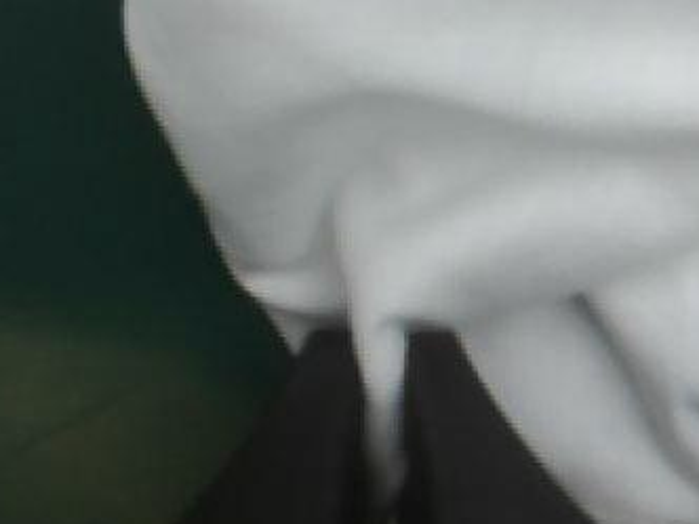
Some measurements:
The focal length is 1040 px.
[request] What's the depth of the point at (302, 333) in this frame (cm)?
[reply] 12.1 cm
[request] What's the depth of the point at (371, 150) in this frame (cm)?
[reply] 11.0 cm
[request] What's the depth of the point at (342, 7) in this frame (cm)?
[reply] 10.1 cm
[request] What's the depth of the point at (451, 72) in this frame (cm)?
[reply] 10.4 cm
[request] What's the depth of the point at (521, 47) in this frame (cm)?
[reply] 10.5 cm
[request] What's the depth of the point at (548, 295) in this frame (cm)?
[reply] 11.7 cm
